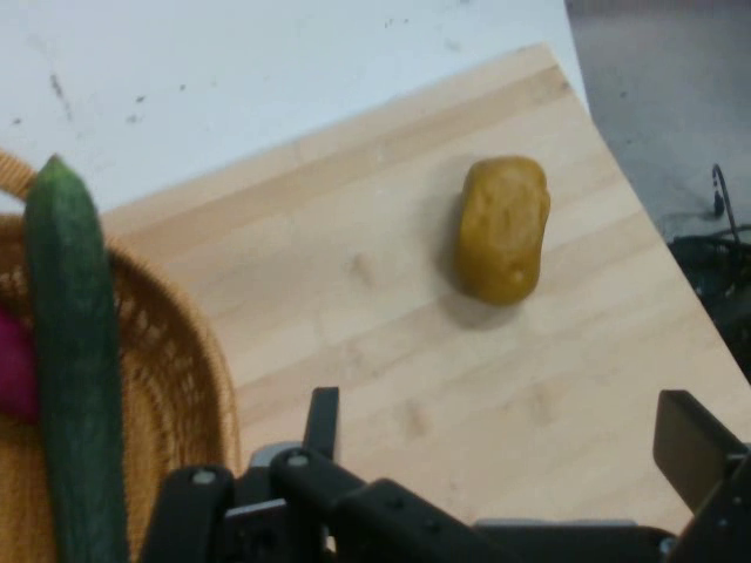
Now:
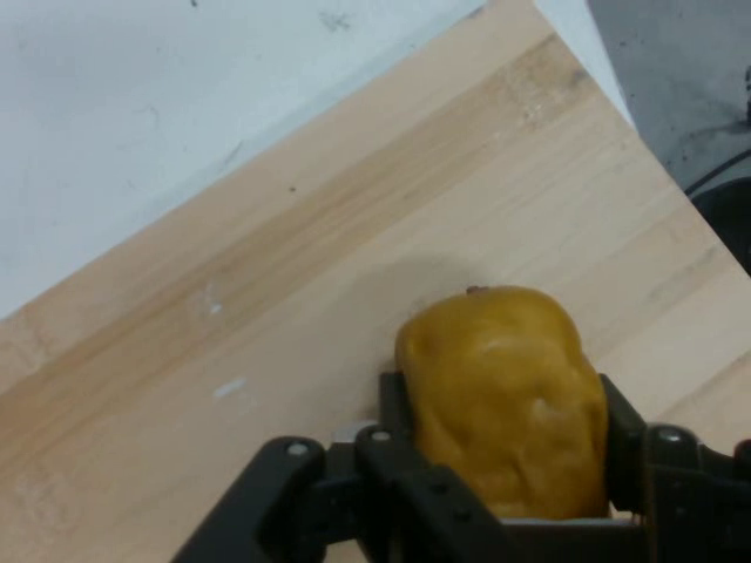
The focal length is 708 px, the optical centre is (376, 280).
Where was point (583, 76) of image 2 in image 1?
[567, 86]
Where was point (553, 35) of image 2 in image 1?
[556, 65]
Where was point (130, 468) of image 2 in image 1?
[332, 216]
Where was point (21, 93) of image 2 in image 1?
[300, 52]
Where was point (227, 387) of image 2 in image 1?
[380, 190]
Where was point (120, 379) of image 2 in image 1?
[332, 178]
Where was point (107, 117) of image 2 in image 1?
[338, 69]
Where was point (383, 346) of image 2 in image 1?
[454, 186]
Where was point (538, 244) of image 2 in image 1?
[534, 155]
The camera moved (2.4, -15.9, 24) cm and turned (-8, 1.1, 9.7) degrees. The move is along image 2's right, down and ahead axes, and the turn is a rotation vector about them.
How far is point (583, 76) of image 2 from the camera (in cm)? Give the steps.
Match in image 1: (567, 86)
Lens distortion: small
Corrected for the turn = (567, 86) rotated by (8, -1.1, -9.7) degrees = (517, -54)
Disparity in y = -54 - 76 = -130 px
Pixels from centre = -54 - 280 = -334 px
Depth = (focal length * move down - pixels from centre * move ahead) / disparity = (708 * (-15.9) - (-334) * 24) / (-130) = (-11257.2 - (-8016)) / (-130) = -3241.2 / (-130) = 24.9 cm
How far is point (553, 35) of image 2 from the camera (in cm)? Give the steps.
Match in image 1: (556, 65)
Lens distortion: small
Corrected for the turn = (556, 65) rotated by (8, -1.1, -9.7) degrees = (502, -75)
Disparity in y = -75 - 35 = -110 px
Pixels from centre = -75 - 280 = -355 px
Depth = (focal length * move down - pixels from centre * move ahead) / disparity = (708 * (-15.9) - (-355) * 24) / (-110) = (-11257.2 - (-8520)) / (-110) = -2737.2 / (-110) = 24.9 cm
